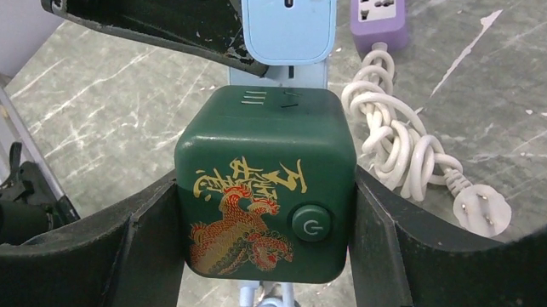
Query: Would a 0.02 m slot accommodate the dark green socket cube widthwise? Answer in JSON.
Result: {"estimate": false}
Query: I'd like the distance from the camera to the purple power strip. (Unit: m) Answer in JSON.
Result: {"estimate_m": 0.336}
